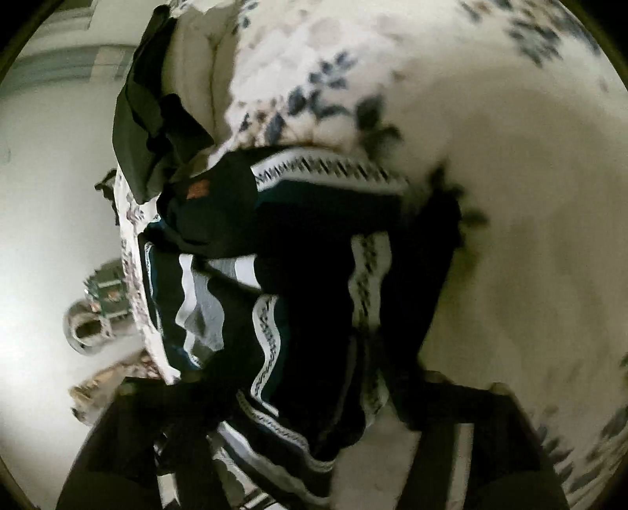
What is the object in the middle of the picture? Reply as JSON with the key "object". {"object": "dark garment with pale patterned stripes"}
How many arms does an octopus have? Eight arms
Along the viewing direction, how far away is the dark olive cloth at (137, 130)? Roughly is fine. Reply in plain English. The depth of the dark olive cloth at (137, 130) is 16cm.
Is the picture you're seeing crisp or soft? It is rather soft, with fine details looking smeared.
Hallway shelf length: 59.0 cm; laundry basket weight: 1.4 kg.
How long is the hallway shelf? The hallway shelf is 59.0 cm long.
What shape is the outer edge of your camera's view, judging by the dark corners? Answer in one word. Round
